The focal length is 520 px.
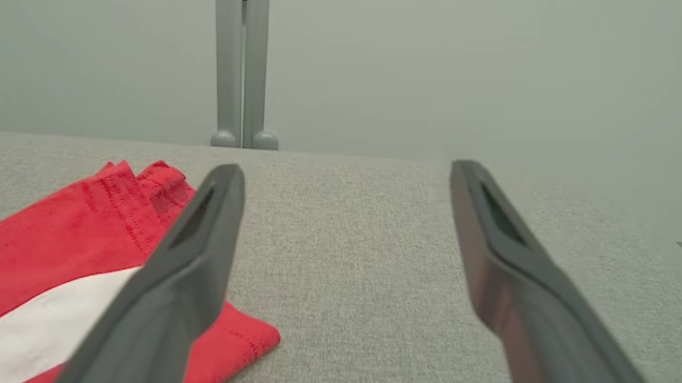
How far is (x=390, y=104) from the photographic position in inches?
32.23

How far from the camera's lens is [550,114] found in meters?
0.839

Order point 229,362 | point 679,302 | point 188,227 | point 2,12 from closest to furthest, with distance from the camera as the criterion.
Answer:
point 188,227
point 229,362
point 679,302
point 2,12

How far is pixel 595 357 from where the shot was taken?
0.067 meters

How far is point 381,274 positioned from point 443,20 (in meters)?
0.524

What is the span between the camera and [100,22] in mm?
712

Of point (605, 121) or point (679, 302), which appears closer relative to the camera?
point (679, 302)

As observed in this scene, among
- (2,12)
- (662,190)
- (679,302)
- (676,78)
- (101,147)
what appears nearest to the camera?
(679,302)

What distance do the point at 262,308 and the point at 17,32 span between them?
65.7 centimetres

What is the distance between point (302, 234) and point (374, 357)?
0.374ft

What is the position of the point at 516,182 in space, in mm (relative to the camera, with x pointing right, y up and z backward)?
(166, 9, -496)

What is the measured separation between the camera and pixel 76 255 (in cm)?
27.7

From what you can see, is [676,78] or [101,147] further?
[676,78]

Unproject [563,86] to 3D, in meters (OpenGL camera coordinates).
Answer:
(0.353, 0.166, -0.814)

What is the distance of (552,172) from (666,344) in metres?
0.603

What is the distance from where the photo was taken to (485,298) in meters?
0.086

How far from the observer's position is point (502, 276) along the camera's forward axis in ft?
0.266

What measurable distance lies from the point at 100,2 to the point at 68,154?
0.360m

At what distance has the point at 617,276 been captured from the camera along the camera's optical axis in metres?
0.383

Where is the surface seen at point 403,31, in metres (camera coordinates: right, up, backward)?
(0.094, 0.239, -0.756)

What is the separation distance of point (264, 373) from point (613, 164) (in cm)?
81.5

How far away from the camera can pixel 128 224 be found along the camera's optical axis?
0.996 feet

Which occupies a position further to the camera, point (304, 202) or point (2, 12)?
point (2, 12)
